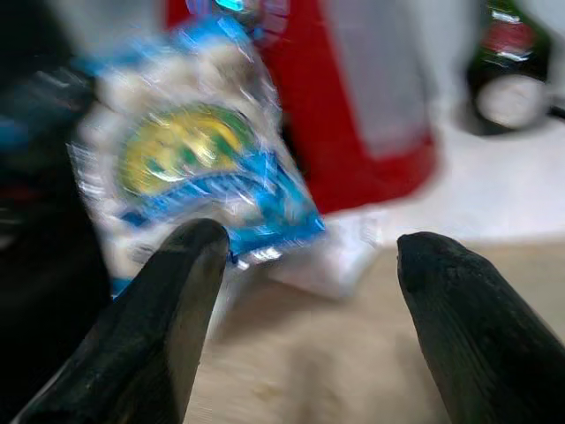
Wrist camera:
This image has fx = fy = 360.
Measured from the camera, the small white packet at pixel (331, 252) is 29.6 cm away.
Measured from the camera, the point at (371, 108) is 34.7 cm away.
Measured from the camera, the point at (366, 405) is 16.0 cm away.
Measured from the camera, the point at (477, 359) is 6.3 cm away.
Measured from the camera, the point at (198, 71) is 16.5 cm away.
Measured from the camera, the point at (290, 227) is 16.3 cm away.
